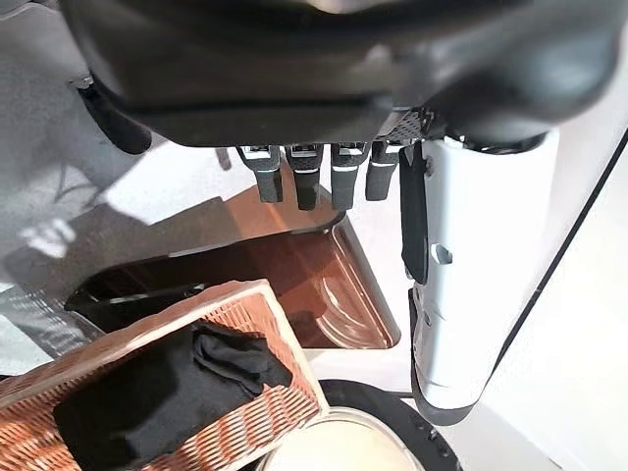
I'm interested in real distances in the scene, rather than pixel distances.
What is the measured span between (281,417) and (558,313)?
1.295m

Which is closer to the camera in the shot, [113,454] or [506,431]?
[113,454]

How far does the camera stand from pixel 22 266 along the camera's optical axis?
1.708 ft

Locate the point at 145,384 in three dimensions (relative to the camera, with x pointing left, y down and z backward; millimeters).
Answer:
(171, 148, -309)

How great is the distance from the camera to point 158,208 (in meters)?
0.582

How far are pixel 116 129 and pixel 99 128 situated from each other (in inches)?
1.26

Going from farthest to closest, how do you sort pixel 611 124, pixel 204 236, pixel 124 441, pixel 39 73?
pixel 611 124
pixel 204 236
pixel 39 73
pixel 124 441

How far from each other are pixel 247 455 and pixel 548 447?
4.667ft

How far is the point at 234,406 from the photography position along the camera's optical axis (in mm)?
356

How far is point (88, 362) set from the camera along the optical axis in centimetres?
27.8

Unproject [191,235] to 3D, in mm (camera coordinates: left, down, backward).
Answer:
(256, 8, -625)

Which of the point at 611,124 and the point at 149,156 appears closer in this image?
the point at 149,156

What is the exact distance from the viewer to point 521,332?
1359 millimetres

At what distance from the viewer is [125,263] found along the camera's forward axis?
0.588m

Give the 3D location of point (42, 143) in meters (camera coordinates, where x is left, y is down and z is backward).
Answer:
(0.421, -0.131, -0.480)

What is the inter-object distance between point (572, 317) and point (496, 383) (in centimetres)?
43.0

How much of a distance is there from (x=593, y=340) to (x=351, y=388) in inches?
43.59

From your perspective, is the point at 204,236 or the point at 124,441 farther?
the point at 204,236

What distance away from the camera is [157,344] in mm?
311

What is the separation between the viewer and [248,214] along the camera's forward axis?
665 millimetres

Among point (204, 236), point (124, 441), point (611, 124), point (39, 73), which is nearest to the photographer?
point (124, 441)

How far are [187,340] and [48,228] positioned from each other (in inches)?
15.26

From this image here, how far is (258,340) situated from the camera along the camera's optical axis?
1.220ft
